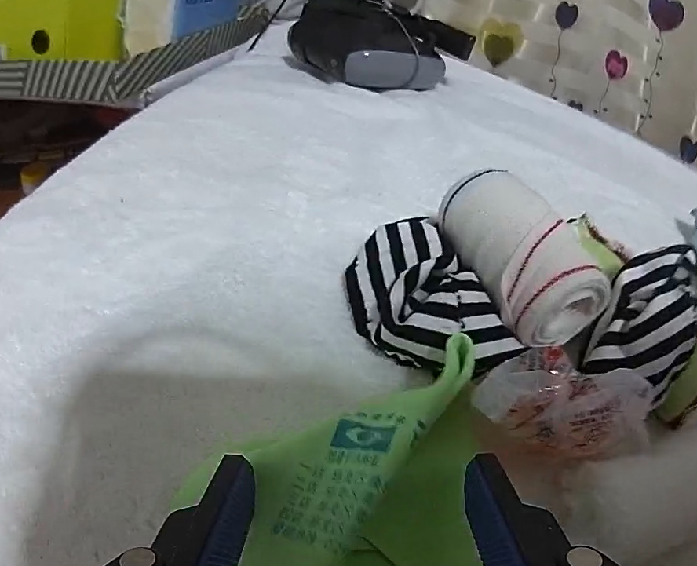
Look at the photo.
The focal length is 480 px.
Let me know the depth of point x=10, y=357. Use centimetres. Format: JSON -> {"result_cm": 14.2}
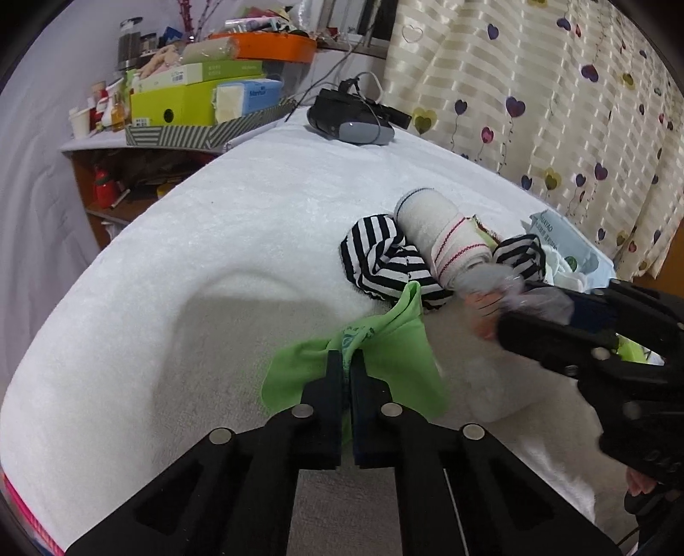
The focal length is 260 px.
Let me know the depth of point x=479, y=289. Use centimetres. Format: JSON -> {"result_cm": 11.9}
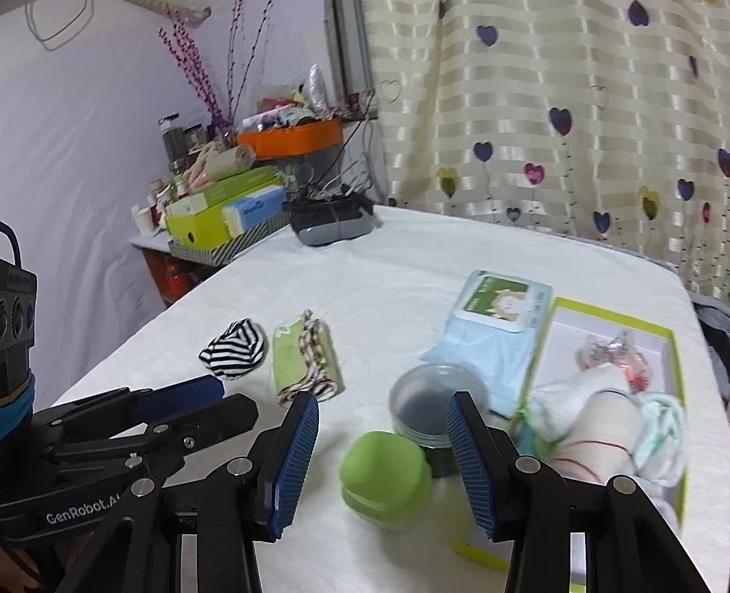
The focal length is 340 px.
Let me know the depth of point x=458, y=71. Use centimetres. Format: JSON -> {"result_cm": 58.3}
